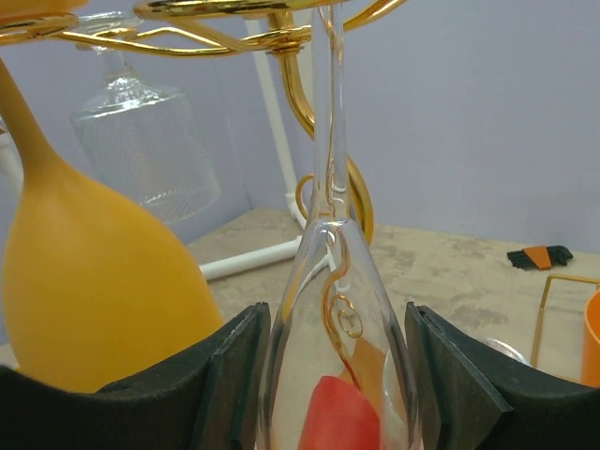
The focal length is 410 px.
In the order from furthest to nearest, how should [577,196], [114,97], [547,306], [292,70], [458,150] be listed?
[458,150], [577,196], [547,306], [114,97], [292,70]

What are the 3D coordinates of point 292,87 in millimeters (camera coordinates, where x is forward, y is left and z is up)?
(211, 3, 70)

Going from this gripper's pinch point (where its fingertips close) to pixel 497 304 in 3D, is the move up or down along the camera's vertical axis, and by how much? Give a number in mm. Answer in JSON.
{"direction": "down", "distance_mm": 66}

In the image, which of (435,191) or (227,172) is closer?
(435,191)

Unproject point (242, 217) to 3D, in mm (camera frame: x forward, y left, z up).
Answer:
(894, 121, 17)

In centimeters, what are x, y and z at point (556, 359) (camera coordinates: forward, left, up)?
(36.8, -25.0, -13.1)

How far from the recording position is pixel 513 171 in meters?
0.538

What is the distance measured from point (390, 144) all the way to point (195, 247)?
408 millimetres

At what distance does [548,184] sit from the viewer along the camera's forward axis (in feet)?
1.682

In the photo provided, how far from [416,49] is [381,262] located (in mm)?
311

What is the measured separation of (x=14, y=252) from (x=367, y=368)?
5.41 inches

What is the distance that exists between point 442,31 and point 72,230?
1.746 feet

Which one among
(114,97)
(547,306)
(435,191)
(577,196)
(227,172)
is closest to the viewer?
(114,97)

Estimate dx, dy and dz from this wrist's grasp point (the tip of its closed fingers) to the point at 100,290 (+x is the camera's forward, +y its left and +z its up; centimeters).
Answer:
(1.3, 8.9, 0.4)

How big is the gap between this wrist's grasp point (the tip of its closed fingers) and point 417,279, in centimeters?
42.3

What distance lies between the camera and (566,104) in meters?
0.466

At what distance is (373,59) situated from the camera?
2.015ft

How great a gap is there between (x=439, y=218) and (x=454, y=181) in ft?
0.232

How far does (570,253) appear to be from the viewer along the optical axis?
0.502m

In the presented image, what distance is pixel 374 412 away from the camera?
4.21 inches

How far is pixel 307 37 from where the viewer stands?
0.198 metres

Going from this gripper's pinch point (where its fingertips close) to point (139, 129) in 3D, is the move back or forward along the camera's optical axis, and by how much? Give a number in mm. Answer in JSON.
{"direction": "forward", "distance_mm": 94}

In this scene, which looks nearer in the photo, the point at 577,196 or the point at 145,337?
the point at 145,337

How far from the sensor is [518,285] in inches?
18.94

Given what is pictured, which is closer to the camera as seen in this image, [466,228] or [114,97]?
[114,97]

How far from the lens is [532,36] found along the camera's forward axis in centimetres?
46.2

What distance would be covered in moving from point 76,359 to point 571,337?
0.430 m
